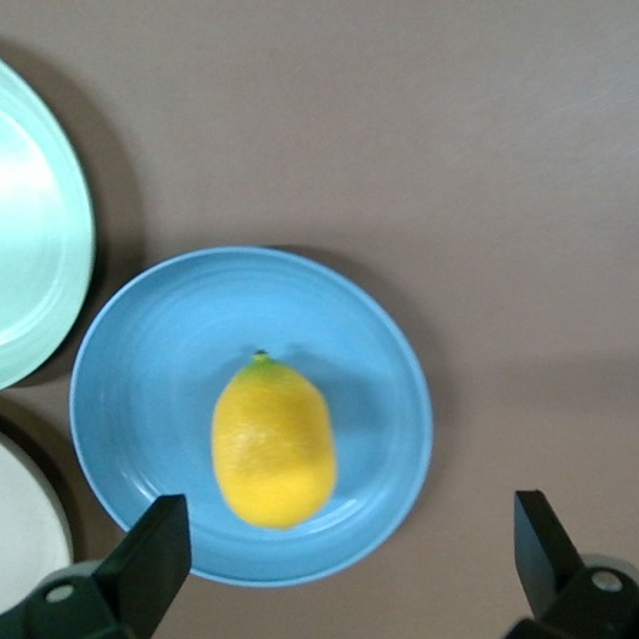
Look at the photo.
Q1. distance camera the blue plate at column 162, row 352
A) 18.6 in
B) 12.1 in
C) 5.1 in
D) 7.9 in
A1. B)

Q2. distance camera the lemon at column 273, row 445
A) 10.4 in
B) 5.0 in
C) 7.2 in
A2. A)

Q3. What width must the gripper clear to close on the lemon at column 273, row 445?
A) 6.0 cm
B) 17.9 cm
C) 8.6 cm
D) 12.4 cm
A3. A)

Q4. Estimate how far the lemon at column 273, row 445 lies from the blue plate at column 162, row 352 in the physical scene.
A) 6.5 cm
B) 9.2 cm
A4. B)

